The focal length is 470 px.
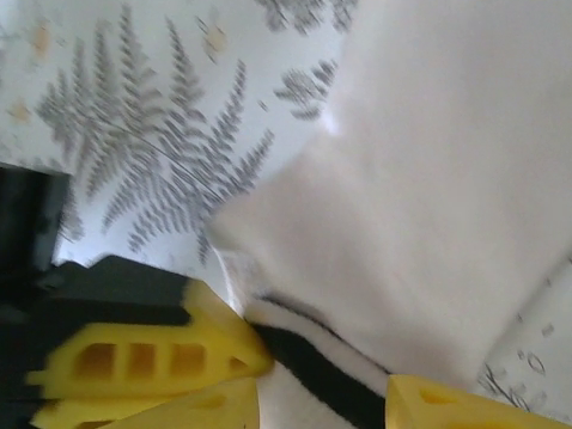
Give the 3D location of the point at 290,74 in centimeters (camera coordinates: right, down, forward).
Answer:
(0.2, -4.6, 15.5)

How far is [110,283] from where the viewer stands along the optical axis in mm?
137

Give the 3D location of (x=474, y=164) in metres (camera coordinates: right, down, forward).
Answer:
(0.050, -0.013, 0.122)

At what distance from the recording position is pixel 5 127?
278mm

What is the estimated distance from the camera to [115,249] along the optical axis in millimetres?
223

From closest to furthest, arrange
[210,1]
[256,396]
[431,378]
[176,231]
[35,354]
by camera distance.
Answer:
[256,396]
[35,354]
[431,378]
[210,1]
[176,231]

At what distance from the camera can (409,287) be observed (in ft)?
0.444

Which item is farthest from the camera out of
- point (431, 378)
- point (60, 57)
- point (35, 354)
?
point (60, 57)

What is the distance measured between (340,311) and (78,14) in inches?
7.30

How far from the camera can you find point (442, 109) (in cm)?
12.6

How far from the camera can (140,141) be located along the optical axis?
0.205 m

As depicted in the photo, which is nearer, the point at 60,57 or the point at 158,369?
the point at 158,369

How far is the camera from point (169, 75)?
0.191 m

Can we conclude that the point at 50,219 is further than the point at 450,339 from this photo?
Yes

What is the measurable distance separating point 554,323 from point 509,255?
0.020m

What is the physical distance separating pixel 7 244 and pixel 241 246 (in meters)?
0.072

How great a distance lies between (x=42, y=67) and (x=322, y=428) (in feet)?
0.743

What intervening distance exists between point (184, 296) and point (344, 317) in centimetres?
5.0

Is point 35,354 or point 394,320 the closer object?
point 35,354

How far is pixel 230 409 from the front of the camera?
0.077 m

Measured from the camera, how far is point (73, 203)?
241 mm

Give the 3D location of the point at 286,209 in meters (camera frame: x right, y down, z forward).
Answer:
(0.000, -0.002, 0.160)
